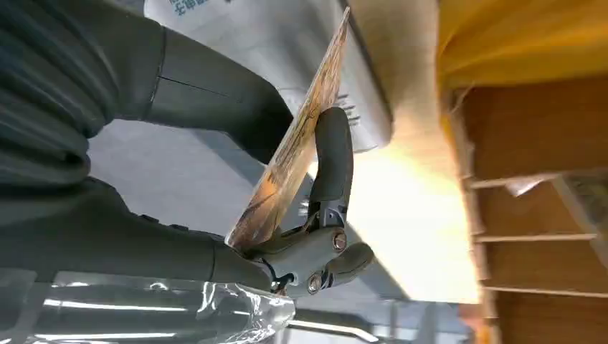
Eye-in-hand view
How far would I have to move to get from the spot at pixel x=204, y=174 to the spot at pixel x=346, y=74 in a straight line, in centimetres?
roughly 187 cm
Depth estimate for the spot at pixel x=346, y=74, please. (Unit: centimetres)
About 15 cm.
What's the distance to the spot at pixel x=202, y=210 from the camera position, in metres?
Close to 2.43 m.
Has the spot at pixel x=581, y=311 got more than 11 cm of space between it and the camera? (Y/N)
Y
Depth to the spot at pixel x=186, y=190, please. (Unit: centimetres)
I'd estimate 217 cm.
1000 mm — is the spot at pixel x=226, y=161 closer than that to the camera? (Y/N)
N
